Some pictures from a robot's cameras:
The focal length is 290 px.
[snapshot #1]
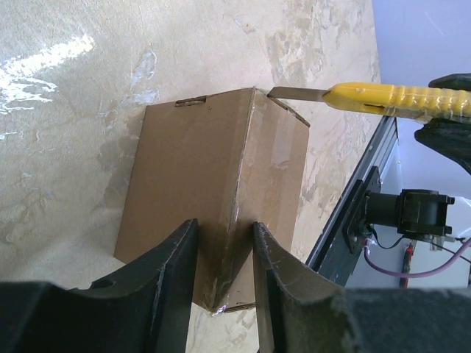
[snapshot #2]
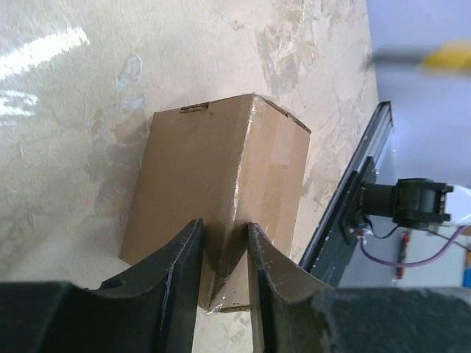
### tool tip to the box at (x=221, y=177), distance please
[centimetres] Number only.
2.5

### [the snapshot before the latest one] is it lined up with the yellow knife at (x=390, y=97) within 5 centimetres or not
no

